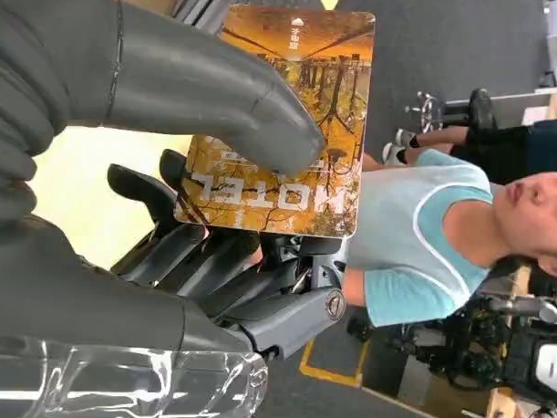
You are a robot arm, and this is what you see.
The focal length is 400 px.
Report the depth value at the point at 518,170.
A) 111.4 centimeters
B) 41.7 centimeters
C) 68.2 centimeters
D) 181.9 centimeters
D
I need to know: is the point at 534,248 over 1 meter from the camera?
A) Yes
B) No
B
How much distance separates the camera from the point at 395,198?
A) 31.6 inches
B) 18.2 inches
A
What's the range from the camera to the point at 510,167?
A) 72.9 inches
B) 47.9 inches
A
